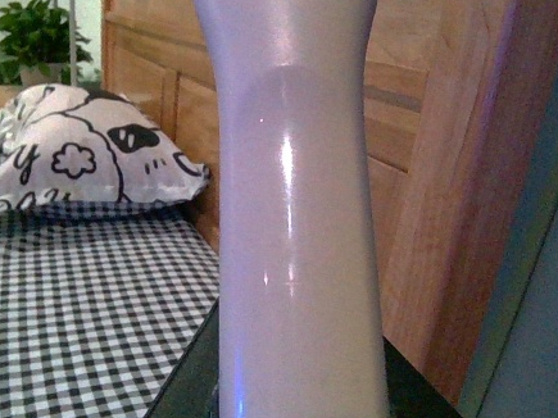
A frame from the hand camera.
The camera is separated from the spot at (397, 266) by 45.5 centimeters.
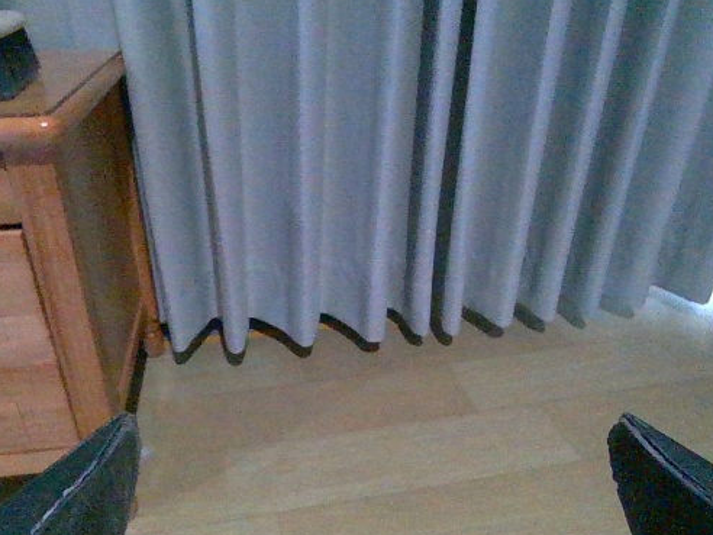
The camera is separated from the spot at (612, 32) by 85.5 centimeters.
